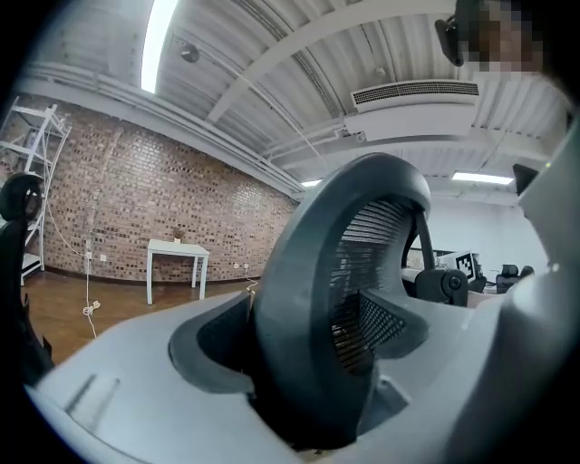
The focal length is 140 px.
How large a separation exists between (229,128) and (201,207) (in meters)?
1.70

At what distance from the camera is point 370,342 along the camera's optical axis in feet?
0.25

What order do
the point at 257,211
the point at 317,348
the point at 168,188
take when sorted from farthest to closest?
the point at 257,211 > the point at 168,188 > the point at 317,348

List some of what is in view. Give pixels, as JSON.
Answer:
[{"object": "small white table", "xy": [177, 249]}, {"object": "red brick wall", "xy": [137, 208]}]

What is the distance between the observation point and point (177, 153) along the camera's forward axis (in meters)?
1.83

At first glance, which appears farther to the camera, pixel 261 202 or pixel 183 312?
pixel 261 202

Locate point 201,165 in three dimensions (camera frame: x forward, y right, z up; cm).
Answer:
(223.0, -177.8, 124.1)

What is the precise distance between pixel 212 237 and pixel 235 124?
231.9 centimetres

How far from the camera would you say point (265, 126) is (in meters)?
2.28

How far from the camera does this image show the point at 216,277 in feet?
8.36

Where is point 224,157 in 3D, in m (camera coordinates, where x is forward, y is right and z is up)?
(2.515, -1.451, 1.519)

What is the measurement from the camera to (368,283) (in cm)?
11.0

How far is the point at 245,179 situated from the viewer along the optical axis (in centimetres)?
301.6

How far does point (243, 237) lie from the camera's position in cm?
308.5

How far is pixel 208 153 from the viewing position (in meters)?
2.26

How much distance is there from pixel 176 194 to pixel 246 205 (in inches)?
58.74

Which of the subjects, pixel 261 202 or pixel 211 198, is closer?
pixel 211 198

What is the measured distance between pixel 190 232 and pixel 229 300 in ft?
9.25
